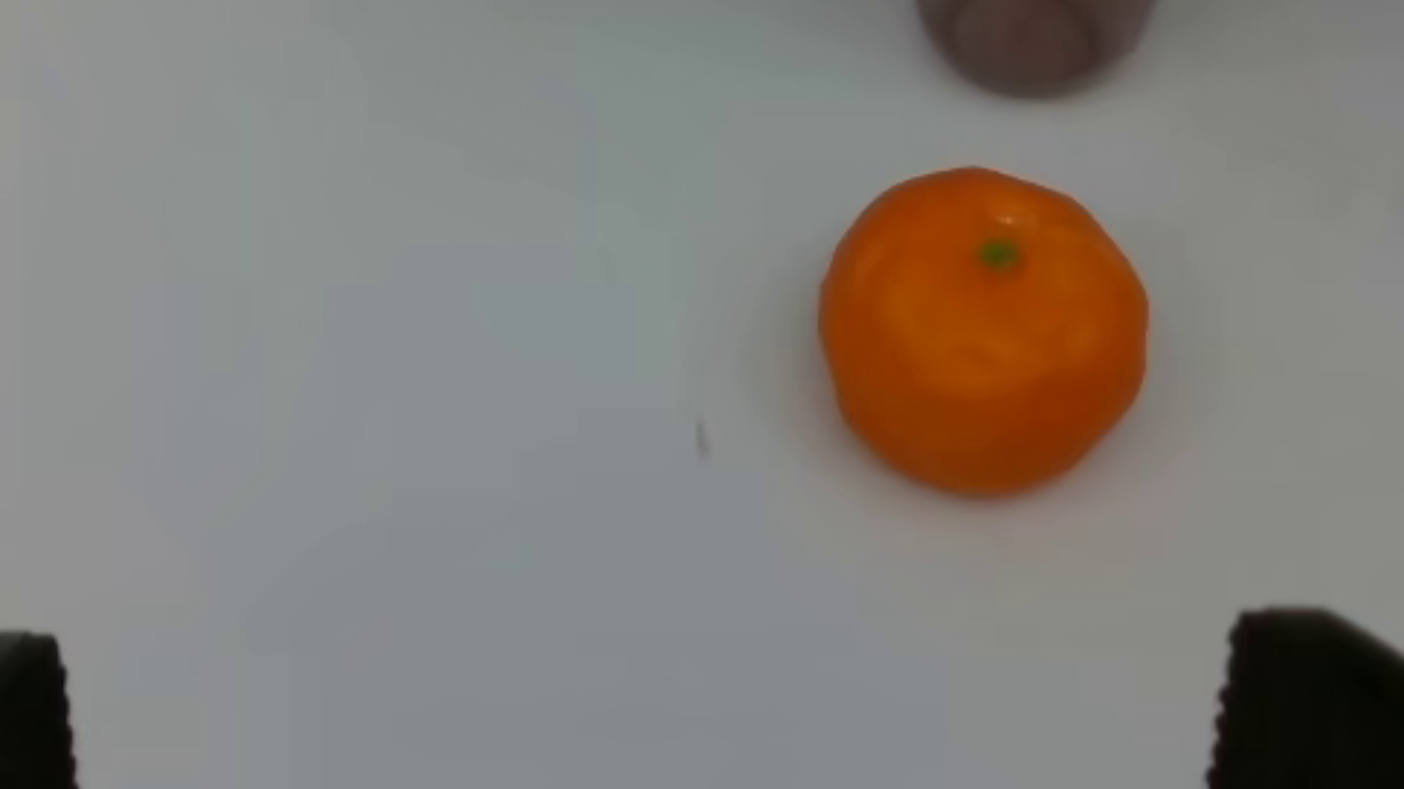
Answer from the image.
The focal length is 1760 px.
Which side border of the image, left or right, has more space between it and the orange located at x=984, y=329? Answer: left
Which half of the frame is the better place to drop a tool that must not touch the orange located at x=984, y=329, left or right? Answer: left
